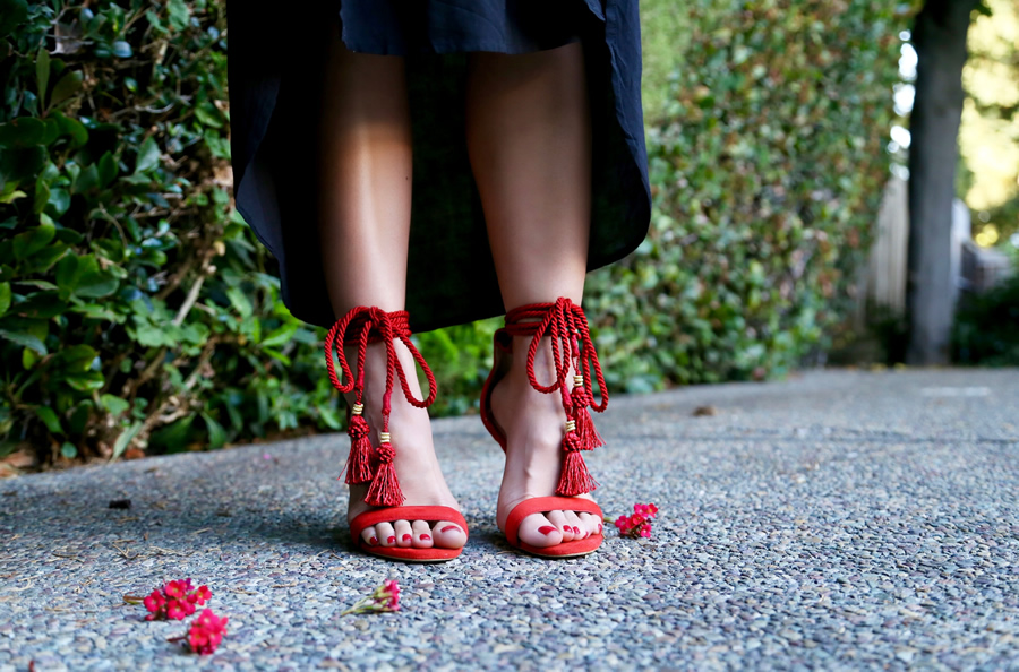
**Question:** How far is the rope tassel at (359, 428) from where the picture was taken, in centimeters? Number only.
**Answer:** 107.2

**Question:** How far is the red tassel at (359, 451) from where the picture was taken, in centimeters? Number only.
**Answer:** 106.9

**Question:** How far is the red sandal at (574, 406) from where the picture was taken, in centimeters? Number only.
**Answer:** 110.6

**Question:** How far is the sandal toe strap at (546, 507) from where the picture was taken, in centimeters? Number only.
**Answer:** 106.7

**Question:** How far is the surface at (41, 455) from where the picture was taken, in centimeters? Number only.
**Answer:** 146.5

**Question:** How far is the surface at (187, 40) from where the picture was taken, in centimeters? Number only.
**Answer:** 145.8

